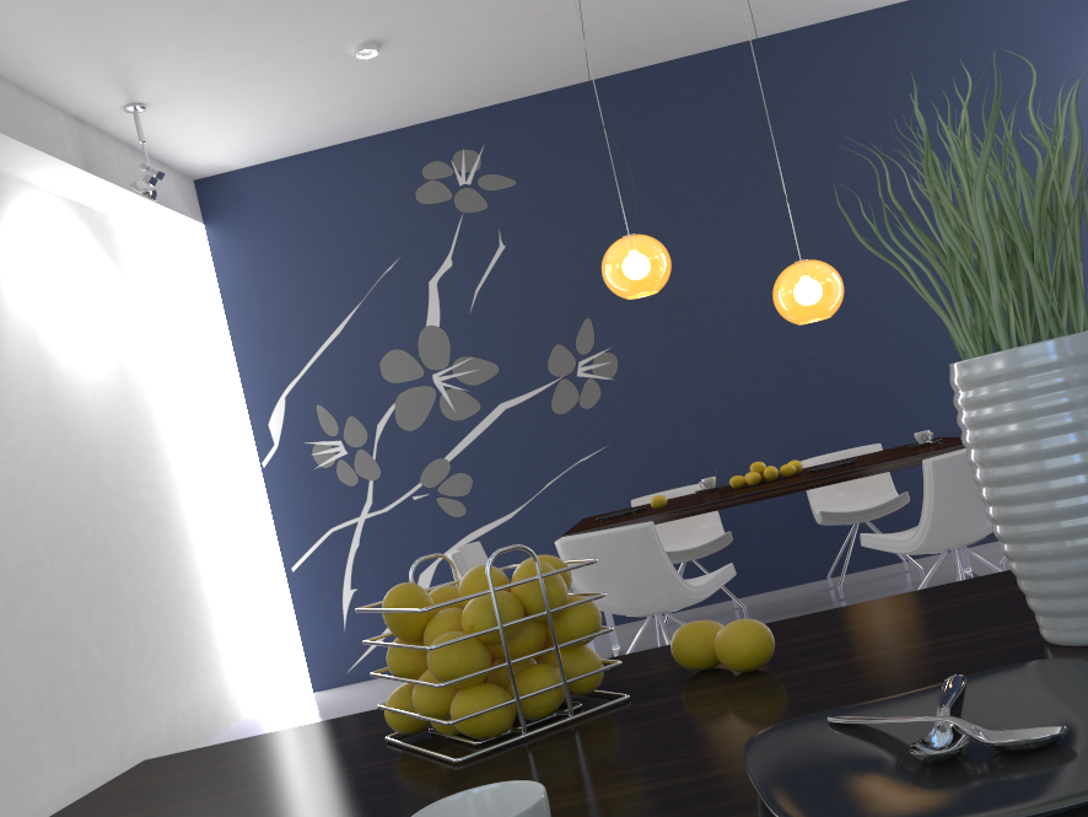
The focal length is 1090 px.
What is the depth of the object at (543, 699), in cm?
104.3
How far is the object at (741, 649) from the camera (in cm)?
106.2
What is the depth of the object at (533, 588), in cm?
105.3
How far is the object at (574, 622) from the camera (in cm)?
107.1
